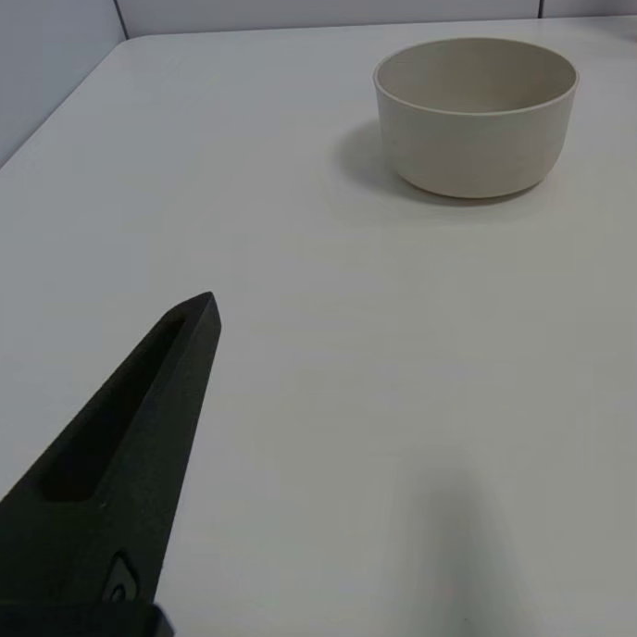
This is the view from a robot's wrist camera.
Operator: The beige bowl: how wide?
1: 100 millimeters
2: 26 millimeters
3: 195 millimeters
4: 51 millimeters
Robot: 1
Operator: Camera distance of the beige bowl?
1: 571 millimeters
2: 142 millimeters
3: 71 millimeters
4: 285 millimeters
Robot: 4
